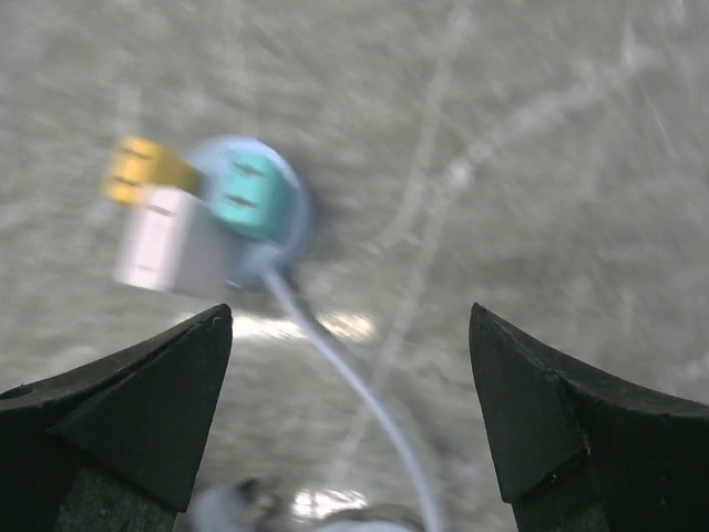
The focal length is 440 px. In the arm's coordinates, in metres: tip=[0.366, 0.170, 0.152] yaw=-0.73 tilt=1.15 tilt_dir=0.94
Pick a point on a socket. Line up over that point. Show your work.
Socket: pixel (212, 222)
Spot straight below the gripper: (406, 348)
Error right in the picture: about -0.103 m
Error up in the picture: about 0.069 m
Picture right, in the arm's axes = (cos(yaw), sin(yaw)) = (cos(-0.73), sin(-0.73)) = (0.745, -0.667)
Picture up, in the arm's axes = (-sin(yaw), cos(yaw)) = (0.667, 0.745)
Move = error right * picture right + error up * picture up = -0.103 * (0.745, -0.667) + 0.069 * (0.667, 0.745) = (-0.031, 0.120) m
New position = tip + move = (0.366, 0.170) + (-0.031, 0.120) = (0.335, 0.290) m
Length of the move = sqrt((-0.031)^2 + 0.120^2) = 0.124 m
Already lined up (within 0.02 m)? 0.124 >= 0.02, so no
